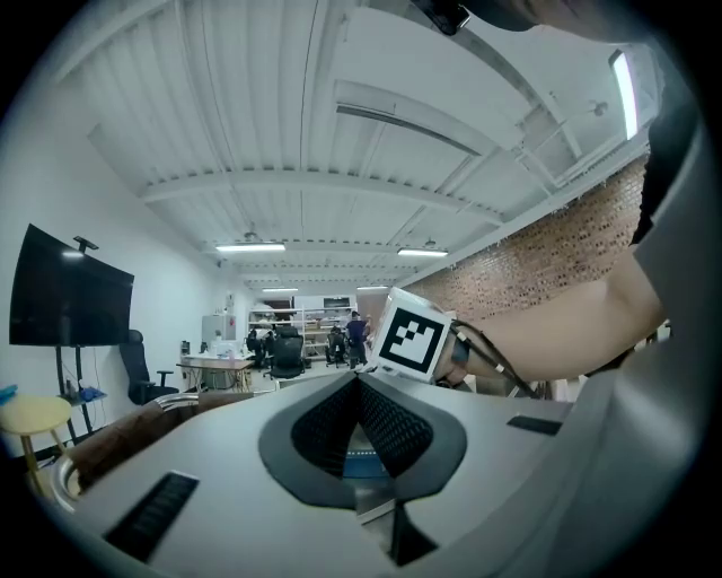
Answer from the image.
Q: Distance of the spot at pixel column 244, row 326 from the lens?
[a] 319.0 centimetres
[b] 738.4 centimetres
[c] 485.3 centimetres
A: c
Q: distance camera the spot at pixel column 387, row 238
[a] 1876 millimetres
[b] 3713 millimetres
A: b
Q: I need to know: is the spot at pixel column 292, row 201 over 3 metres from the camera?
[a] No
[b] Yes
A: a
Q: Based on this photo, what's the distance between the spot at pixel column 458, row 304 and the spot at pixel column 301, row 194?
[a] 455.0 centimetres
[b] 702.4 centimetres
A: a
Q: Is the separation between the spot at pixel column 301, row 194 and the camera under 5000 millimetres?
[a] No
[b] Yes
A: b
